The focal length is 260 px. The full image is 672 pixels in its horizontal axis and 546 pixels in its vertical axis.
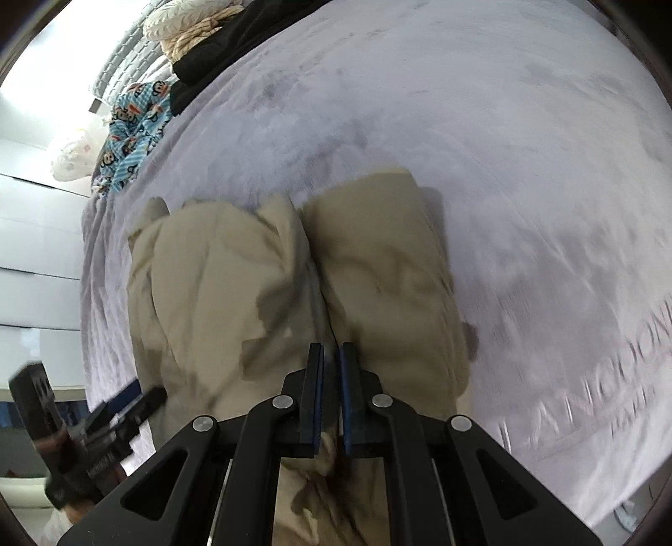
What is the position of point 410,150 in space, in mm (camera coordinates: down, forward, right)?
(-112, 183, 66)

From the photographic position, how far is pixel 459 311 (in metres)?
0.15

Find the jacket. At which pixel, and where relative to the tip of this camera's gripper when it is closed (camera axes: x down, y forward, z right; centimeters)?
(261, 273), offset (-4.3, -0.7, -3.5)

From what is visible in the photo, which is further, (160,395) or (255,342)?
(160,395)

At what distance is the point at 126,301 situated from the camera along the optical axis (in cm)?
44.0

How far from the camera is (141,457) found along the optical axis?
35.4 cm

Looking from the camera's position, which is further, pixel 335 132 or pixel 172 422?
pixel 335 132

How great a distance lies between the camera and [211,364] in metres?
0.13

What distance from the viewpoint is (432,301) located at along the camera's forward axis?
0.372 feet

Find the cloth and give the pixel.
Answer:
(134, 125)

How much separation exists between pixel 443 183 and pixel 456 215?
0.03 meters

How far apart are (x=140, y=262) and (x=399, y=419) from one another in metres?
0.23

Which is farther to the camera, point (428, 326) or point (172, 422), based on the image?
point (172, 422)

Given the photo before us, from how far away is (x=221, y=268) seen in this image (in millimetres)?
135

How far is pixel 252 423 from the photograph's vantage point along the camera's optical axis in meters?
0.06

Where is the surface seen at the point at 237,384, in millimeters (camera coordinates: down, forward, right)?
(50, 118, -47)

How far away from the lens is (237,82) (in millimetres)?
343

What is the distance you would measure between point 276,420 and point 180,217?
6.89 inches

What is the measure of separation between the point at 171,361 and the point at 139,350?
2.05 inches
